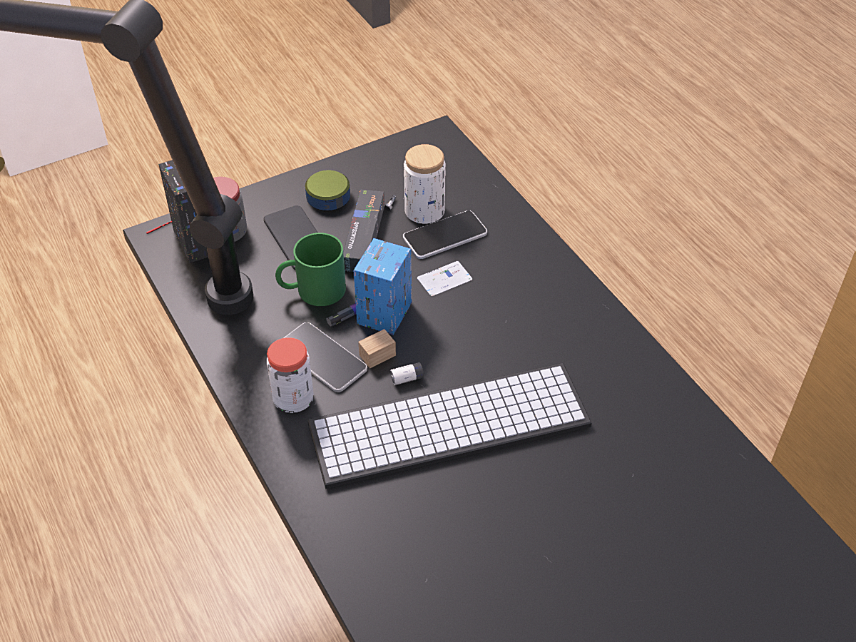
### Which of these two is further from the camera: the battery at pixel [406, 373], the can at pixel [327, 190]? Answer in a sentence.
In terms of distance to the camera, between the battery at pixel [406, 373] and the can at pixel [327, 190] the larger belongs to the can.

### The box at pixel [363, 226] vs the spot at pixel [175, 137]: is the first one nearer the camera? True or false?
false

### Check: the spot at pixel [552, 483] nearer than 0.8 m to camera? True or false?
false

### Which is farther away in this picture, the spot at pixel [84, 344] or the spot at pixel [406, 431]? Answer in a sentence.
Given the spot at pixel [84, 344] and the spot at pixel [406, 431], the farther one from the lens is the spot at pixel [84, 344].

